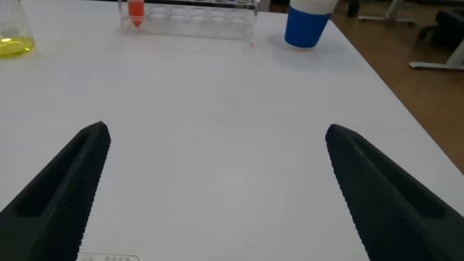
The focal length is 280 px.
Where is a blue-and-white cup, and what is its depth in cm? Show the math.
Position in the image: (313, 0)
Endpoints: (289, 13), (328, 19)
Size in the image = √((328 - 289)² + (19 - 13)²) = 39 px
Physical size ≈ 6.4 cm
Distance = focal length · physical size / size in the image = 280 · 6.4 / 39 = 45.9 cm
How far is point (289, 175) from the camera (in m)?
0.29
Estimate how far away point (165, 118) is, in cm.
34.6
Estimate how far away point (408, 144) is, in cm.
33.6
